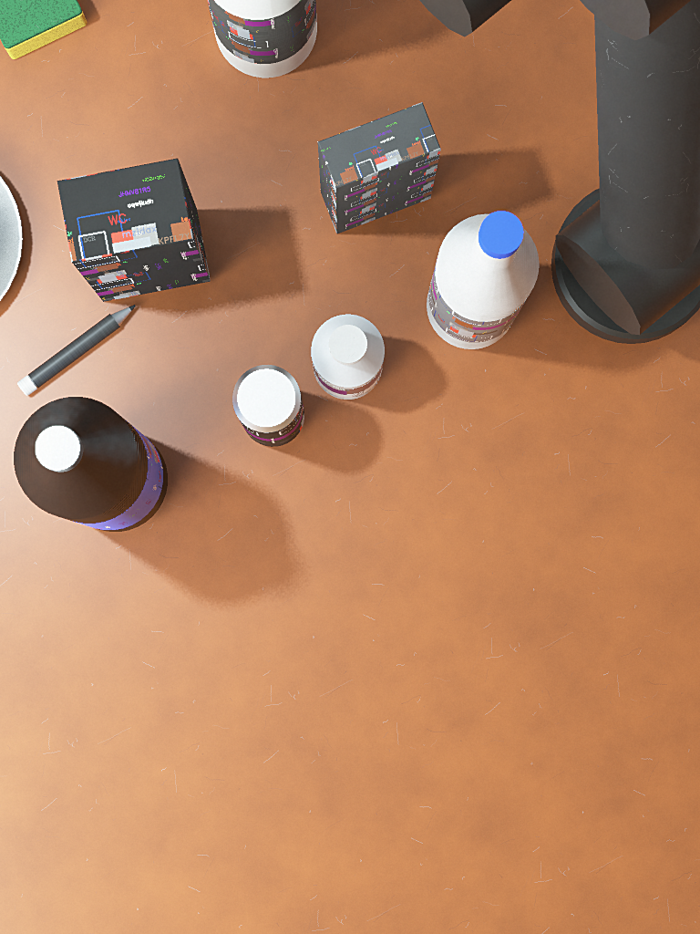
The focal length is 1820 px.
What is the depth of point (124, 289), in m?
1.507
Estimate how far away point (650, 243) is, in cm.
133.9
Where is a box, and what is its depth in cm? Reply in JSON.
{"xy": [134, 230], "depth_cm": 136.6}
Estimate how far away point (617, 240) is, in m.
1.364
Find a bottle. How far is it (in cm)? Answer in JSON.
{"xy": [481, 279], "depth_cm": 131.7}
